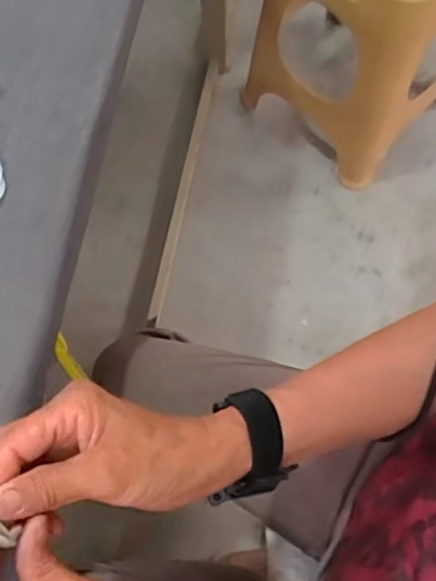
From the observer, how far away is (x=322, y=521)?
1.660 feet

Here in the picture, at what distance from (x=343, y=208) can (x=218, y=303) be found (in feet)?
1.125

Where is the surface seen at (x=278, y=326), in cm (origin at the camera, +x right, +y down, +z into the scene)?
(12.7, 7.7, 124.8)

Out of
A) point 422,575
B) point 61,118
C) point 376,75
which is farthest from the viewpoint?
point 376,75

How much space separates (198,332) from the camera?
1285 mm

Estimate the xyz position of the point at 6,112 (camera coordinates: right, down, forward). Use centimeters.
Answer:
(-18.4, -15.6, 52.1)

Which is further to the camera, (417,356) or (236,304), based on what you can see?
(236,304)

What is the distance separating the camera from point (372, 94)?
109.9 cm

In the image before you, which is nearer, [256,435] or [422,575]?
[422,575]

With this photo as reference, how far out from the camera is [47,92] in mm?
529

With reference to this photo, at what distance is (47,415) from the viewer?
329 mm

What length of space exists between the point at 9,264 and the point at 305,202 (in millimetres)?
897

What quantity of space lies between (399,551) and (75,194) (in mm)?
357

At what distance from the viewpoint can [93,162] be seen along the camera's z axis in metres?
0.508

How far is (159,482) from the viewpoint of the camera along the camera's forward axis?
1.069 feet

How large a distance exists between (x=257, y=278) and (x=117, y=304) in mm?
303

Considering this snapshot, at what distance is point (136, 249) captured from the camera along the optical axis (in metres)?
1.265

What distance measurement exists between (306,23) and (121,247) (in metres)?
0.663

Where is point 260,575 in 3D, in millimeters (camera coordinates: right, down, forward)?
(52, 353, 727)

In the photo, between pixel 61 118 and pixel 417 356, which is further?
pixel 61 118

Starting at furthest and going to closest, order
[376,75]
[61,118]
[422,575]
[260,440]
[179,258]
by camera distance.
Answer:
[179,258], [376,75], [61,118], [260,440], [422,575]

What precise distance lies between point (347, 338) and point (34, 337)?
88.4 centimetres

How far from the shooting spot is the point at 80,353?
3.895ft
